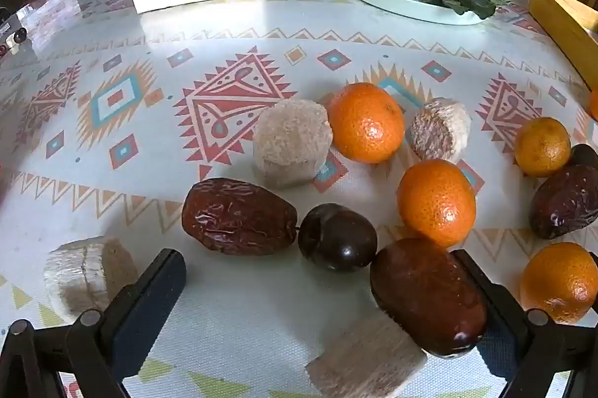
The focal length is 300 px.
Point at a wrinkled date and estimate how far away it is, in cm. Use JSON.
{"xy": [237, 216], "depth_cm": 10.0}
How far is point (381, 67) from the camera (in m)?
0.19
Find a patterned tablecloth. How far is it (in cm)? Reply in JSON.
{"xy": [227, 28], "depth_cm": 22.1}
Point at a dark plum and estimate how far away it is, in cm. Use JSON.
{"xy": [338, 236], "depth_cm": 9.5}
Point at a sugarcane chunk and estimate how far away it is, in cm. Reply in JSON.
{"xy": [365, 368], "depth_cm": 7.3}
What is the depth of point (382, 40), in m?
0.21
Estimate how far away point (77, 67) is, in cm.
20.6
